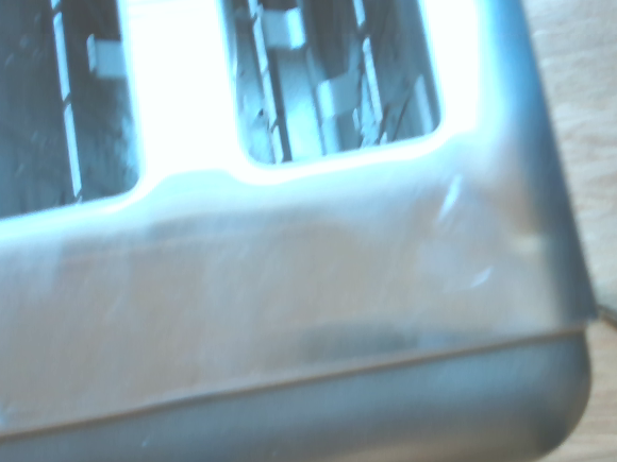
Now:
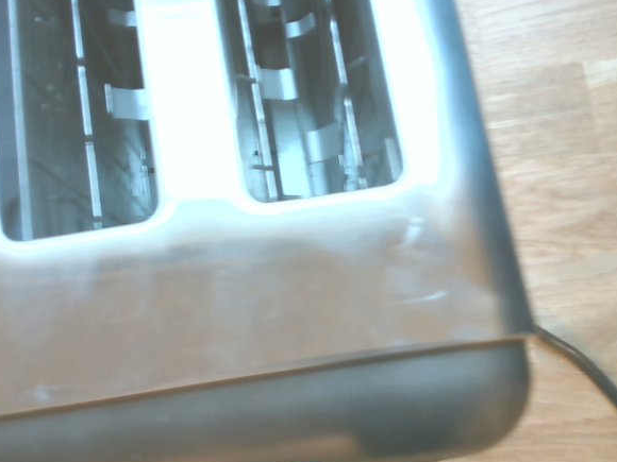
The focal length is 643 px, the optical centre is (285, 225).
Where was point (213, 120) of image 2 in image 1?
[198, 68]
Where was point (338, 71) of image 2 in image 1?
[350, 6]
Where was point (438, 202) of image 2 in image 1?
[482, 158]
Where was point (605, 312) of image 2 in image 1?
out of view
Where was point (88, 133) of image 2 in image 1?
[66, 93]
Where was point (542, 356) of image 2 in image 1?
hidden
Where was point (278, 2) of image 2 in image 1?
out of view
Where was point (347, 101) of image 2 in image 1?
[361, 41]
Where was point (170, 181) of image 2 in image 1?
[148, 145]
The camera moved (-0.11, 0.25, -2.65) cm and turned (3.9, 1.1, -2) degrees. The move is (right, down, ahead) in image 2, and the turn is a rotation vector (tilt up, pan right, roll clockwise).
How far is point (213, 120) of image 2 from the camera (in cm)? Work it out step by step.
Match in image 1: (198, 68)
Lens distortion: small
Corrected for the turn = (198, 68) rotated by (-3.9, -1.1, 2) degrees = (191, 110)
Shift in x = 191 - 213 = -22 px
Pixels from centre = 191 - 285 = -94 px
Depth = (focal length * move right - pixels from centre * move ahead) / shift = (643 * (-0.11) - (-94) * (-2.65)) / (-22) = (-70.73 - 249.1) / (-22) = -319.83 / (-22) = 14.5 cm
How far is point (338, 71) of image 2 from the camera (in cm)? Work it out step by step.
Match in image 1: (350, 6)
Lens distortion: small
Corrected for the turn = (350, 6) rotated by (-3.9, -1.1, 2) degrees = (343, 56)
Shift in y = 56 - 71 = -15 px
Pixels from centre = 56 - 225 = -169 px
Depth = (focal length * move down - pixels from centre * move ahead) / shift = (643 * 0.25 - (-169) * (-2.65)) / (-15) = (160.75 - 447.85) / (-15) = -287.1 / (-15) = 19.1 cm
